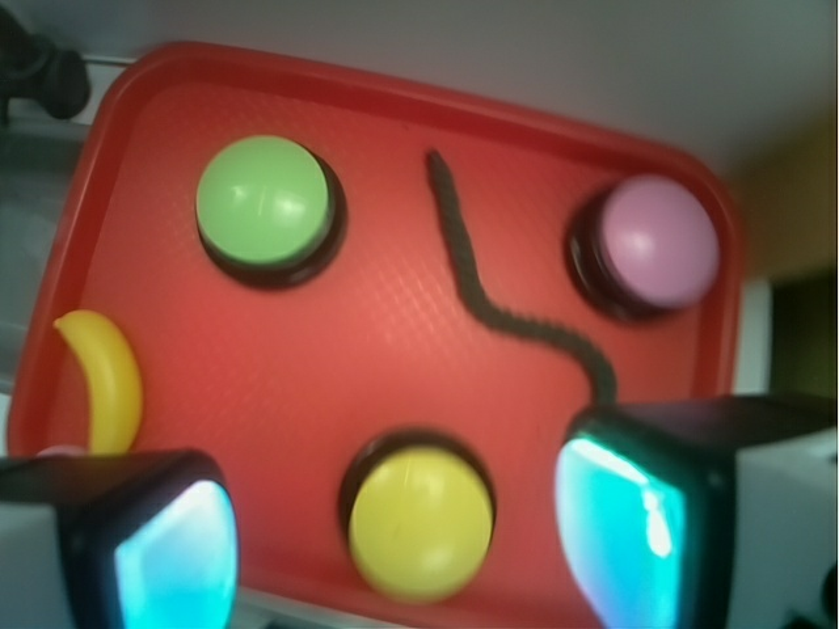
Operator: distance camera the yellow-topped button seen at <420, 522>
A rough figure will do.
Robot: 210 millimeters.
Operator: Tell me the width of the green button seen at <261, 203> in the real world. A rough figure will do.
Robot: 71 millimeters.
Operator: What's the depth to the green button seen at <261, 203>? A rough figure will do.
Robot: 228 millimeters.
Operator: Is the yellow-topped button seen at <420, 522>'s width under 100 millimeters? Yes or no?
Robot: Yes.
